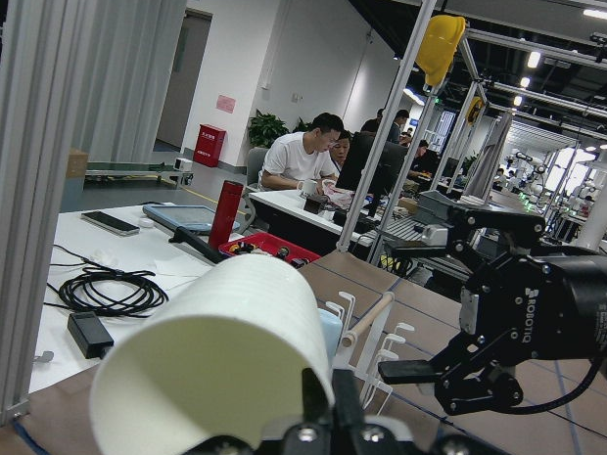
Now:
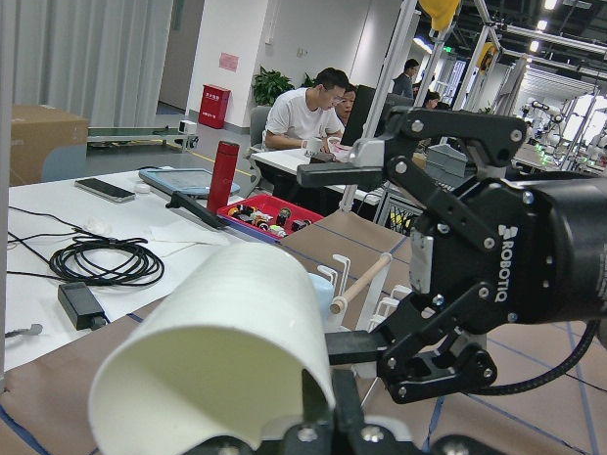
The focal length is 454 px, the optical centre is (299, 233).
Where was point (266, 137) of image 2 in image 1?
[263, 177]
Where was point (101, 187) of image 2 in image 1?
[106, 220]
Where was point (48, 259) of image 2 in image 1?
[57, 289]
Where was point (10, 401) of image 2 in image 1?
[31, 424]
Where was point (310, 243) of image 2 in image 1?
[312, 281]
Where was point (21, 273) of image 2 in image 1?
hidden
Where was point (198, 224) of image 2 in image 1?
[200, 259]
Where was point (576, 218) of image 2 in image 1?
moved
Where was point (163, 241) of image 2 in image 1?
[168, 274]
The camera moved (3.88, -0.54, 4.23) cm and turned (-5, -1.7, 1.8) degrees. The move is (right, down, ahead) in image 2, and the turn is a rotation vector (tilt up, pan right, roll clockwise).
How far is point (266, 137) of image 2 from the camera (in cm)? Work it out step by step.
Same point in image 1: (263, 177)
Lens distortion: small
With the camera's turn undone = (263, 177) rotated by (5, 1.7, -1.8) degrees = (274, 137)
Parallax in x = 274 − 266 = 8 px, too small to triangulate
Depth by eye ≈ 297.0 cm
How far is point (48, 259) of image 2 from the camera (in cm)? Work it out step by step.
Same point in image 1: (57, 289)
Lens distortion: small
With the camera's turn undone = (57, 289) rotated by (5, 1.7, -1.8) degrees = (77, 256)
Parallax in x = 77 − 48 = 29 px
Pixels from centre = 77 − 299 = -222 px
Depth = (focal length × move right − pixels from centre × move ahead) / parallax = (454 × 3.88 − (-222) × 4.23) / 29 = (1761.52 − (-939.06)) / 29 = 2700.58 / 29 = 93.1 cm
